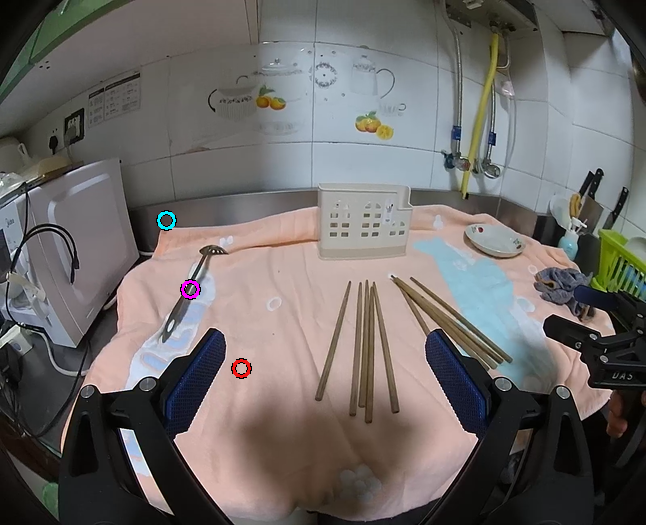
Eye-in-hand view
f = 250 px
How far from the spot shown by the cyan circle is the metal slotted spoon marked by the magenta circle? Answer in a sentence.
The Euclidean distance from the metal slotted spoon marked by the magenta circle to the spot shown by the cyan circle measures 0.225 m.
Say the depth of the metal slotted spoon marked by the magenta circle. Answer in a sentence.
The distance between the camera and the metal slotted spoon marked by the magenta circle comes out to 0.379 m.
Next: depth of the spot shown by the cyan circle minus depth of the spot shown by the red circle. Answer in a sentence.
How much farther the spot shown by the cyan circle is than the spot shown by the red circle from the camera: 0.229 m.
